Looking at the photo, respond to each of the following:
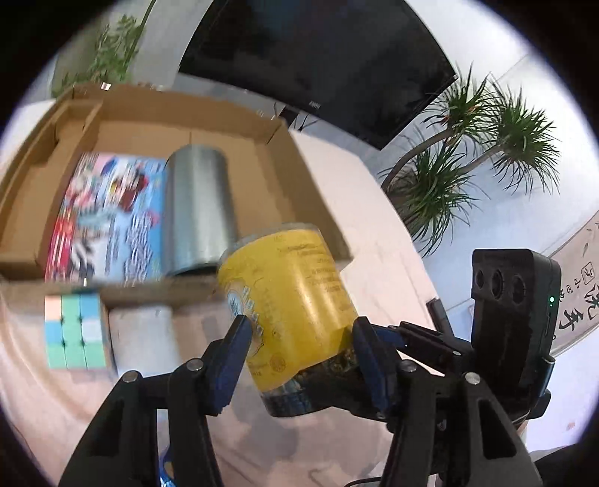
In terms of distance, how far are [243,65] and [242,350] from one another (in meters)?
0.864

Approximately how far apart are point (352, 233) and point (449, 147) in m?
1.115

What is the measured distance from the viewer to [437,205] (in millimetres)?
1171

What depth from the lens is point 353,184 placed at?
66.3 centimetres

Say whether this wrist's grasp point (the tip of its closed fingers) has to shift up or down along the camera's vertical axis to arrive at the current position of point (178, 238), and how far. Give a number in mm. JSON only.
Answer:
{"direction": "up", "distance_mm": 49}

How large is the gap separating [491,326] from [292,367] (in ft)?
0.484

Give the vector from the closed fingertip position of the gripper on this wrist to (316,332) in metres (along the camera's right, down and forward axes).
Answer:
(0.008, 0.005, -0.018)

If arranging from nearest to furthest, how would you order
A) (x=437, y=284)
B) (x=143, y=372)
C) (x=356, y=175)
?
(x=143, y=372) < (x=356, y=175) < (x=437, y=284)

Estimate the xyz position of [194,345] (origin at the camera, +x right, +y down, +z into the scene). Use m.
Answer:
(-0.105, 0.090, 0.201)

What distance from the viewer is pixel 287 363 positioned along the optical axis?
111 mm

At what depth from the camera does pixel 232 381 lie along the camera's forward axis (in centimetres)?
7.9

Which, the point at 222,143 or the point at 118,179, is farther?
the point at 222,143

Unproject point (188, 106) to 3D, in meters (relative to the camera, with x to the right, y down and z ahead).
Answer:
(-0.194, -0.260, 0.306)

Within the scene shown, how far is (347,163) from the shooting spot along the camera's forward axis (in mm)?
740

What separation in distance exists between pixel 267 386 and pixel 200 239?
0.127 m

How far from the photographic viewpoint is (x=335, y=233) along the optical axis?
1.066ft

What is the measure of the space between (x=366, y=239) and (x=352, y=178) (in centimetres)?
26.3

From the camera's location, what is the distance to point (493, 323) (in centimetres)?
12.1

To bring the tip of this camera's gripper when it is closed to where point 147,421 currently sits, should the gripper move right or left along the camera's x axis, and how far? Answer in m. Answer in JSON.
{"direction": "left", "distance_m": 0.051}

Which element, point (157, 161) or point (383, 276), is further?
point (383, 276)

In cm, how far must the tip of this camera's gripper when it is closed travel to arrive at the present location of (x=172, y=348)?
13.8

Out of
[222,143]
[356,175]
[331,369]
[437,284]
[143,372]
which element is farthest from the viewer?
[437,284]

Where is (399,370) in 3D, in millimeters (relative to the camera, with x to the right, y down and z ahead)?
(36, 41, 70)

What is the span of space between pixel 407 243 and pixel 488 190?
1171mm

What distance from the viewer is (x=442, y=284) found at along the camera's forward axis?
1.568 metres

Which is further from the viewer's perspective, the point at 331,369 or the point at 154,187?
the point at 154,187

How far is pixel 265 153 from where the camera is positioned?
0.449m
